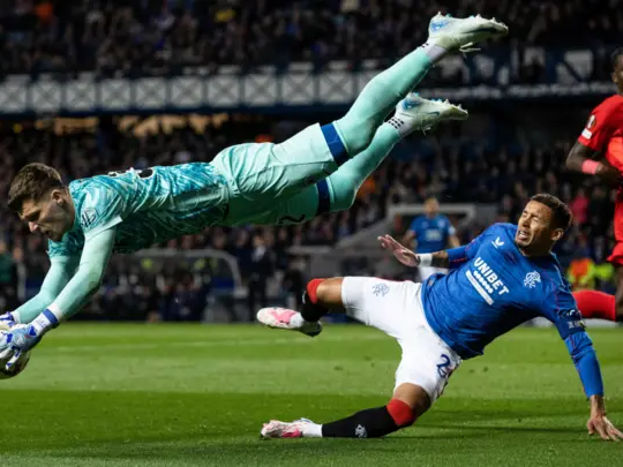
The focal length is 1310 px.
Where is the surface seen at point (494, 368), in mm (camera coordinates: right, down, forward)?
(2124, 1568, 15283)

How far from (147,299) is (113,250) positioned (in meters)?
22.1

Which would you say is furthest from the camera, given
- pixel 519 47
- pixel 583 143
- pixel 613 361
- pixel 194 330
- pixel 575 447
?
pixel 519 47

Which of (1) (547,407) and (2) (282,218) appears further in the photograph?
(1) (547,407)

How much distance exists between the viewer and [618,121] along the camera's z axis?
10.7m

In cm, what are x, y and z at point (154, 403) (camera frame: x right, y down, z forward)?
(-139, 150, 1160)

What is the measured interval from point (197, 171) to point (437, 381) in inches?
80.5

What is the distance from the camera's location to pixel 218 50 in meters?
38.5

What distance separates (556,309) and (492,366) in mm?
7470

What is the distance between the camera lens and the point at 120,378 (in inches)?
566

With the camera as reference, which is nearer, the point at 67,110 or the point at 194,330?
the point at 194,330

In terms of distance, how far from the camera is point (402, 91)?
28.2 ft

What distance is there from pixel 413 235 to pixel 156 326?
768 centimetres

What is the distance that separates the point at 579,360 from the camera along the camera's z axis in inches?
321

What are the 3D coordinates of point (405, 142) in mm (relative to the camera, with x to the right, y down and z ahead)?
(2676, -2594, 37429)

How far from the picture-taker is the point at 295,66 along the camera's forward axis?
121ft

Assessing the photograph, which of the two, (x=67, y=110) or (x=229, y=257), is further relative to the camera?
(x=67, y=110)

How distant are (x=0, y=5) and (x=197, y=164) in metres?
37.6

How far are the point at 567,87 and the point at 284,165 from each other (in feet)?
85.2

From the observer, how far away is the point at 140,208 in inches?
320

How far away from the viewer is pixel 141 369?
51.3ft

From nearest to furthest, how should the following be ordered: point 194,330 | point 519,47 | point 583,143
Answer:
point 583,143
point 194,330
point 519,47

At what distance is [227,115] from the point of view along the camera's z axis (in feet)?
137
